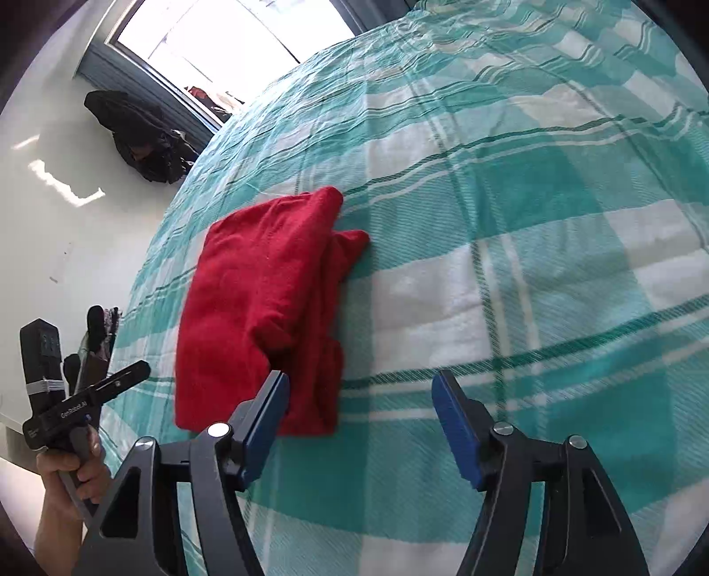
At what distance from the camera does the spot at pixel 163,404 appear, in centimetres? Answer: Around 27.1 centimetres.
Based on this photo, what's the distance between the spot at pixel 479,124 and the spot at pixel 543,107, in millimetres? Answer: Around 74 millimetres.
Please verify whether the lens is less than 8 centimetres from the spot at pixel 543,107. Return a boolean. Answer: False
